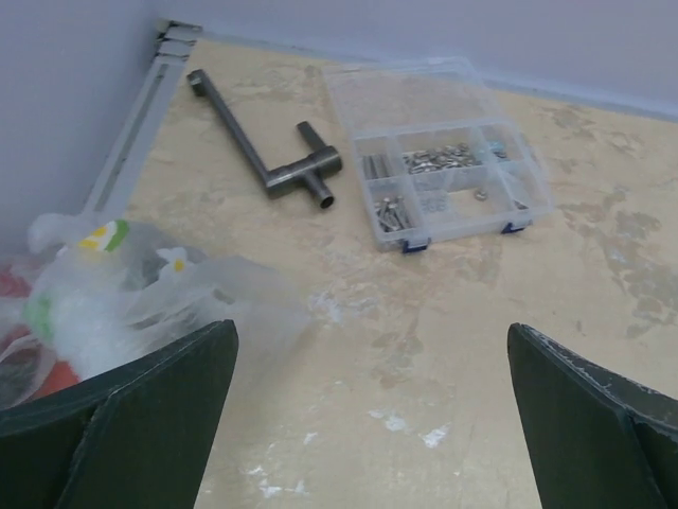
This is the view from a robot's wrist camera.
[INFO] fingertips to the plastic bag at (120,308) along approach axis (inches): 4.2
[INFO] L/R offset to the plastic bag at (120,308) (inches; count right as positive): -7.3
